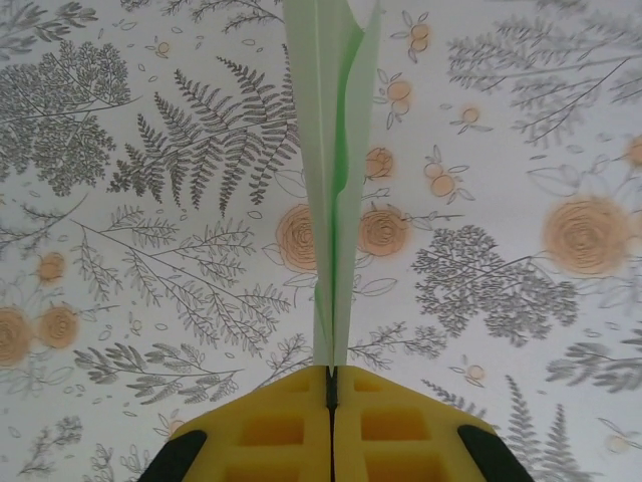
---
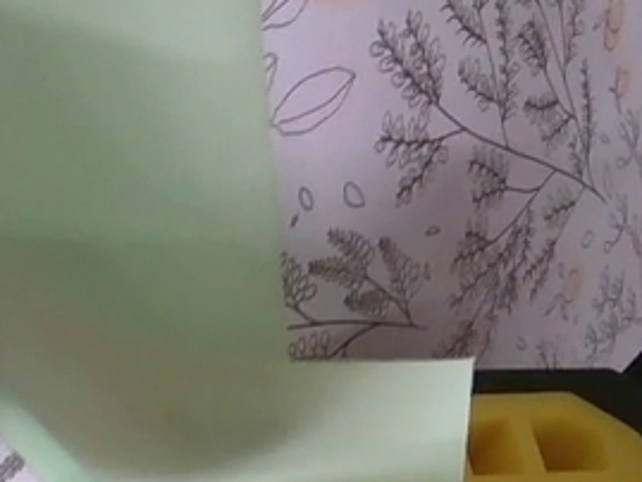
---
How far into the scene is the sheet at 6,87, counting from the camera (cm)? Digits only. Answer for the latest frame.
9.7
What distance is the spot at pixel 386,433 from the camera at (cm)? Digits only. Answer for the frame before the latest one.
7.2
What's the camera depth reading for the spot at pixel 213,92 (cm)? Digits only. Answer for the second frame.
12.1
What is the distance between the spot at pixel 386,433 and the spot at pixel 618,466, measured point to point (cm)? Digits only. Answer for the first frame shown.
19.5
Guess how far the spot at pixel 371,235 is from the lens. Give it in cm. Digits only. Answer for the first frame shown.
22.2
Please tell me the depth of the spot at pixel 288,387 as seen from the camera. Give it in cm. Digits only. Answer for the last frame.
12.8
